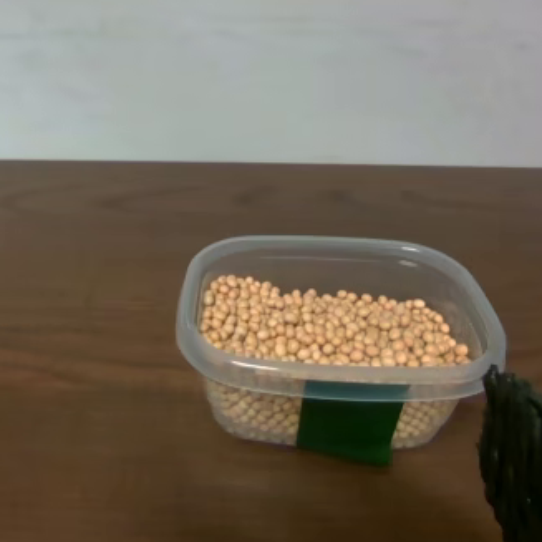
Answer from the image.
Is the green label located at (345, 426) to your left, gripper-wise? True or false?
false
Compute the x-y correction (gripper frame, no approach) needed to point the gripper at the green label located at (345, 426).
7.0 cm to the right; 11.8 cm down
